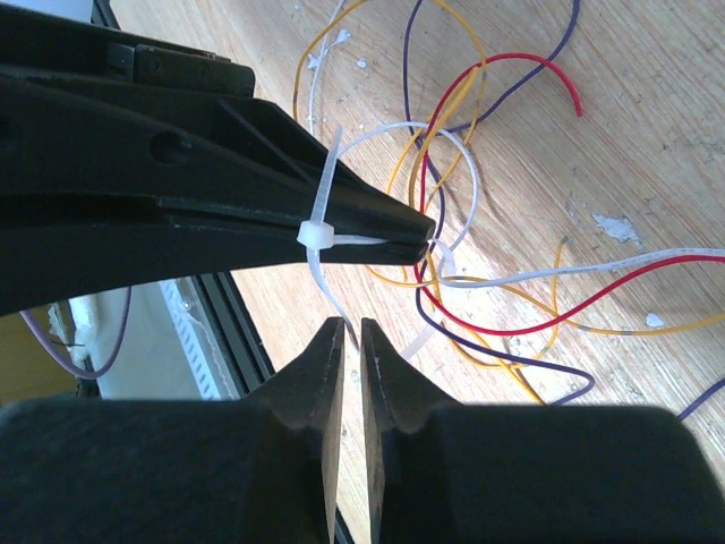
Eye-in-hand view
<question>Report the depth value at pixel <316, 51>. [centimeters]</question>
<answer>About 27.1 cm</answer>
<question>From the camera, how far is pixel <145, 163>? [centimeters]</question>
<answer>About 10.3 cm</answer>
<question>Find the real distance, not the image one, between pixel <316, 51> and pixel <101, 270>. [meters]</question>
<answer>About 0.214 m</answer>
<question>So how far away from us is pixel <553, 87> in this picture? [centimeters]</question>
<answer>About 17.3 cm</answer>
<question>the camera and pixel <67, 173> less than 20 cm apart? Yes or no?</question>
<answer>Yes</answer>
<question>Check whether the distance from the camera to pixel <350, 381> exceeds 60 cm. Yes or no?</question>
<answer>No</answer>
